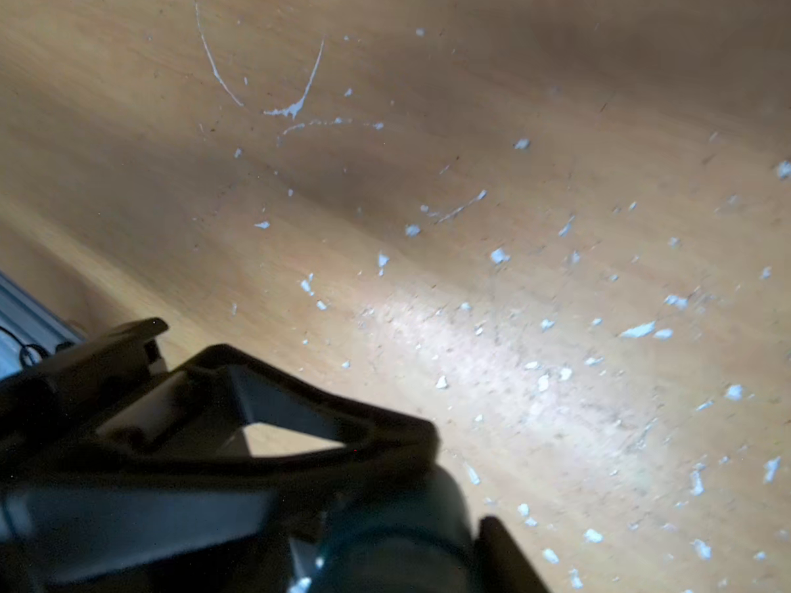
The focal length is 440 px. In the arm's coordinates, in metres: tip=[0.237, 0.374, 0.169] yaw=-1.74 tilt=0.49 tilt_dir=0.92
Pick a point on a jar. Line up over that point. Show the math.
Jar: at (389, 590)
Going straight down, the gripper lands at: (503, 324)
Offset right in the picture ≈ 0.013 m (measured parallel to the ground, though from here the point appears left of the landing spot)
Offset up in the picture ≈ 0.014 m (measured parallel to the ground, though from here the point appears below the landing spot)
Picture right, in the arm's axes = (cos(yaw), sin(yaw)) = (cos(-1.74), sin(-1.74)) = (-0.168, -0.986)
Picture up, in the arm's axes = (-sin(yaw), cos(yaw)) = (0.986, -0.168)
Move = offset right · picture right + offset up · picture up = 0.013 · (-0.168, -0.986) + 0.014 · (0.986, -0.168) = (0.012, -0.015) m
Target = tip + move = (0.237, 0.374) + (0.012, -0.015) = (0.249, 0.359) m
Length of the move = √(0.012² + (-0.015)²) = 0.019 m
Lined up to begin with (within 0.02 m)? 0.019 < 0.02, so yes
